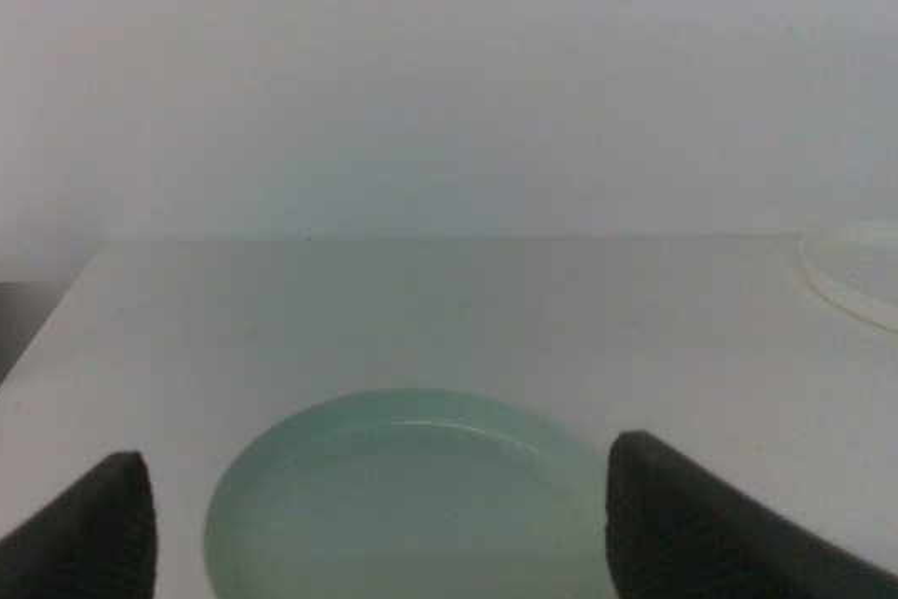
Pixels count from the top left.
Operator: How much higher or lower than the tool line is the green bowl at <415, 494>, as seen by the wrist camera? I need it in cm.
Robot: down by 15.0
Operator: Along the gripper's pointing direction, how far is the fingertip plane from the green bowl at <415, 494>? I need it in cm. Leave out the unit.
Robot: 20.4
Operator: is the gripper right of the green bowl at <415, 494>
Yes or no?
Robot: no
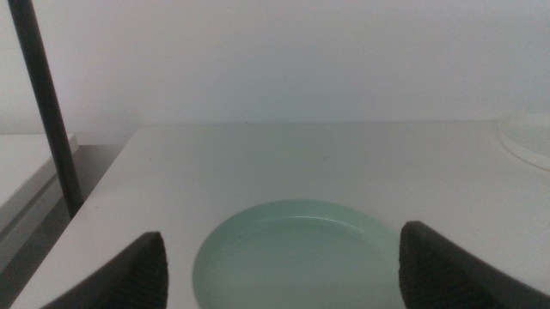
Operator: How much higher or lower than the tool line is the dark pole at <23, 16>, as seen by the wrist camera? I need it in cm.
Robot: up by 5.7
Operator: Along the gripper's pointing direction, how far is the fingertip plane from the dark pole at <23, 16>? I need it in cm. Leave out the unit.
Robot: 27.9
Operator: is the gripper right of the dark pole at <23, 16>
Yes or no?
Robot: yes
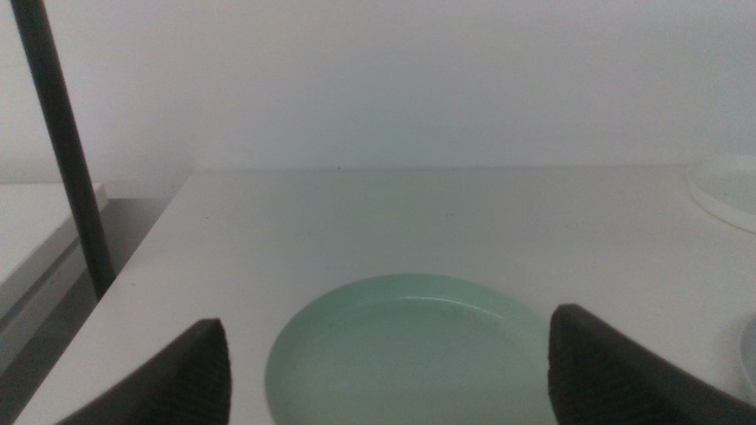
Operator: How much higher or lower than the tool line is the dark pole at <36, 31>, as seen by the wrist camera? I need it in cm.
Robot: up by 5.1
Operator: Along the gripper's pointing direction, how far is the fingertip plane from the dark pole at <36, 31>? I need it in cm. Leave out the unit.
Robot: 27.8
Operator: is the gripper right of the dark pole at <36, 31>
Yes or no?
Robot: yes
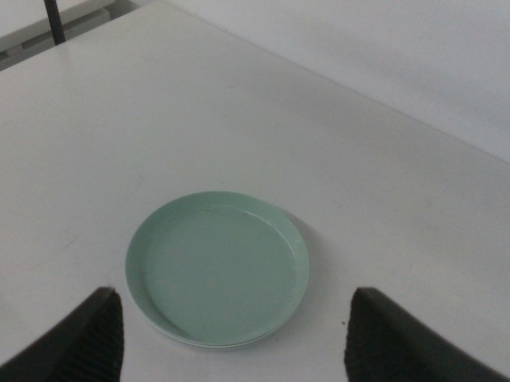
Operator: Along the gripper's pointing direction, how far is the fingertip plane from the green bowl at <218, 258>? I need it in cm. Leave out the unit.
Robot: 35.1
